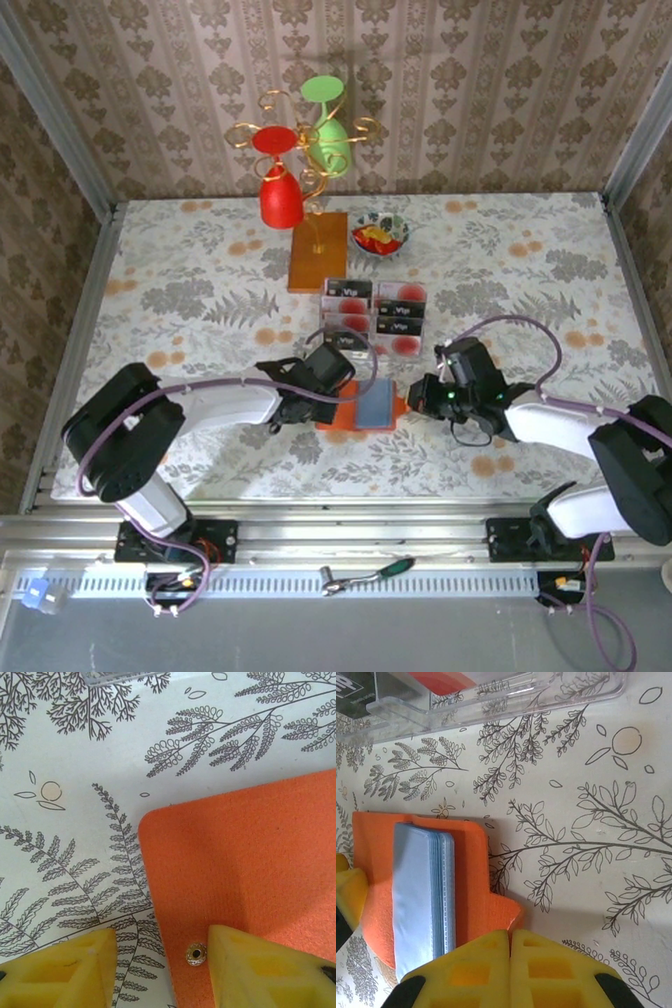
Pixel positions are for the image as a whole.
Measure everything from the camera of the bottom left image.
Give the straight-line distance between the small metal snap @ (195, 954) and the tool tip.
0.013 m.
